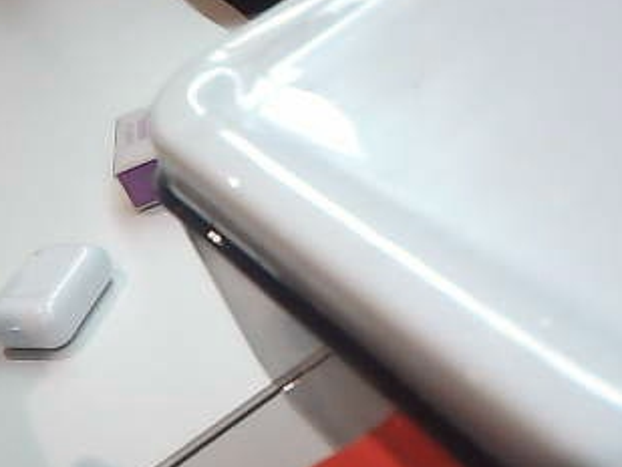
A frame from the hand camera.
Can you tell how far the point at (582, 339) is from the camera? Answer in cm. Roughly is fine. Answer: Somewhere near 8 centimetres.
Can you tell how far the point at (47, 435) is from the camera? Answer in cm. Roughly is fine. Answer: Somewhere near 33 centimetres.
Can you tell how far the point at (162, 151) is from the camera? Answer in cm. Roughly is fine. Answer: Somewhere near 13 centimetres.
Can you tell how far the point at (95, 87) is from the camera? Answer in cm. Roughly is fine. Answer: Somewhere near 58 centimetres.
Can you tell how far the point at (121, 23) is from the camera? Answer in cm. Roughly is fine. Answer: Somewhere near 66 centimetres.
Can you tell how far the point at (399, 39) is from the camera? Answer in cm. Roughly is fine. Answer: Somewhere near 13 centimetres.
